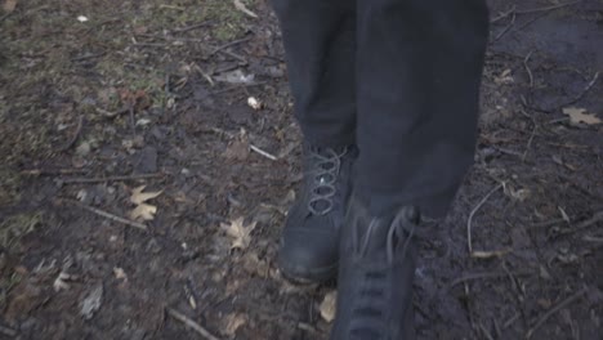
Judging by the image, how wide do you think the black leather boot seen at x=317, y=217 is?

approximately 0.09 m

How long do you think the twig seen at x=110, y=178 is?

approximately 0.19 m

